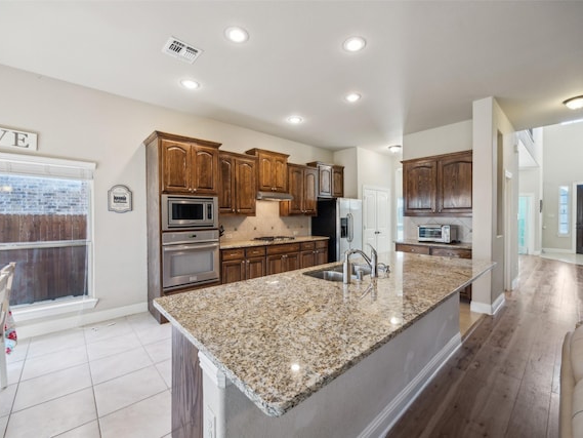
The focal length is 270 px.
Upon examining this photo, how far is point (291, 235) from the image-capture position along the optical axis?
5.38 meters

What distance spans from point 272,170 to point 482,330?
368cm

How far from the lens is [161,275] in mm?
3262

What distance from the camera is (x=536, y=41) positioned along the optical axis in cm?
229

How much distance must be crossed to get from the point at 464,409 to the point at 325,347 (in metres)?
1.65

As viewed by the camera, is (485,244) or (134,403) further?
(485,244)

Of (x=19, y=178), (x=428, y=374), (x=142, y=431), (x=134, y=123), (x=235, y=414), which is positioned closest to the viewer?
(x=235, y=414)

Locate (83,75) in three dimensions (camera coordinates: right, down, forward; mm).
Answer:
(-2267, -1566, 2945)

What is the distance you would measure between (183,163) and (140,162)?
69 cm

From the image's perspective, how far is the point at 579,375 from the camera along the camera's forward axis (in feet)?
3.54

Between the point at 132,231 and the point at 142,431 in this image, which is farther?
the point at 132,231

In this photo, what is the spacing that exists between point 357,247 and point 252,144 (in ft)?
9.24

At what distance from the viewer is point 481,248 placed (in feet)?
11.2

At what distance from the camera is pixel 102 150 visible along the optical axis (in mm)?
3337

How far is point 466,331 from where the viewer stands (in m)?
2.92

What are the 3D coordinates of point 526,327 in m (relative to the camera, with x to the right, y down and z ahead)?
(2.72, 1.26, 3.03)

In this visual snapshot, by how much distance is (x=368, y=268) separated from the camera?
2.18 metres

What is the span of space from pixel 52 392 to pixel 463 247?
4.67m

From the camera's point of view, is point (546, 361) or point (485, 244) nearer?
point (546, 361)

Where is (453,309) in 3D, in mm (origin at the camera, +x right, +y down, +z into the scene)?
(1509, 839, 2445)

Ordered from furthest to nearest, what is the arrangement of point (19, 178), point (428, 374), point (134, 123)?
point (134, 123), point (19, 178), point (428, 374)

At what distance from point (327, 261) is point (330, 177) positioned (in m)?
1.74

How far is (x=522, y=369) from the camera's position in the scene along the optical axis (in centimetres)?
223
